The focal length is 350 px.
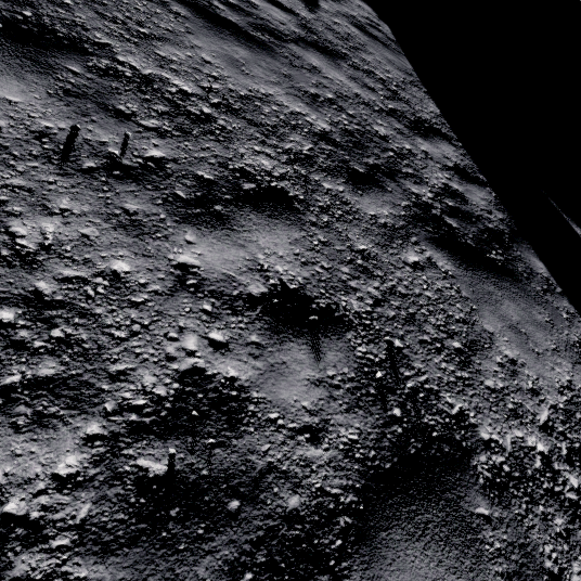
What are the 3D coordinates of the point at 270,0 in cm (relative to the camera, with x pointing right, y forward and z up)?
(-32, 548, 473)

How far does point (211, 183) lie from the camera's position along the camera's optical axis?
261 cm

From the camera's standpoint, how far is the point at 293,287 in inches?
92.6

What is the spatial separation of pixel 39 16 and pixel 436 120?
216 inches

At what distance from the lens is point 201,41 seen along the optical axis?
376 cm

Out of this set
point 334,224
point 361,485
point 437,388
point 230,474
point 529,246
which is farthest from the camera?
point 529,246

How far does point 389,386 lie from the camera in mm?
2277

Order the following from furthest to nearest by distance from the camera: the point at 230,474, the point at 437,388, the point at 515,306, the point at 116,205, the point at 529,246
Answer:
the point at 529,246 → the point at 515,306 → the point at 437,388 → the point at 116,205 → the point at 230,474

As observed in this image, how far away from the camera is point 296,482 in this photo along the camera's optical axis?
1.72 meters

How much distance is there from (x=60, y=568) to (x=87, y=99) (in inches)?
110

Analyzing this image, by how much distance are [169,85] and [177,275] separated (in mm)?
2069

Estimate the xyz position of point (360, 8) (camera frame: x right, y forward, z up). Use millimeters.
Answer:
(1645, 7866, 6632)

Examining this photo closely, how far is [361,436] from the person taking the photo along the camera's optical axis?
2.00 m

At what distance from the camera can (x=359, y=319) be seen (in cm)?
249

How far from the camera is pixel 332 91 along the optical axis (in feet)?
14.9

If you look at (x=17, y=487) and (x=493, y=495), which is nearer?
(x=17, y=487)

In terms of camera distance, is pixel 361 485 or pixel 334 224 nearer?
pixel 361 485

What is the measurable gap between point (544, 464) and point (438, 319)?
4.00 ft

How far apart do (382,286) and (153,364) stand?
5.96 ft

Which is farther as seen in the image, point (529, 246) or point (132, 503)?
point (529, 246)

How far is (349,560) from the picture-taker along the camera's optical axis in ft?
5.35

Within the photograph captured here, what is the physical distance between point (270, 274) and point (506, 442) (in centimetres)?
203

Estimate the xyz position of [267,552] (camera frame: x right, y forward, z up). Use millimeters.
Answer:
(-97, 1518, -1109)
